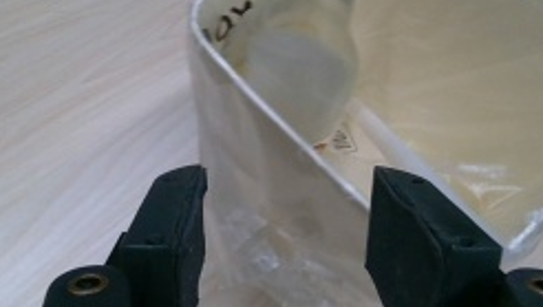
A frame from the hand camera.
* **depth of point (422, 195) (mm):** 93
* **depth of the bottle at (307, 40) (mm):** 229
* **depth of point (526, 301) (mm):** 67
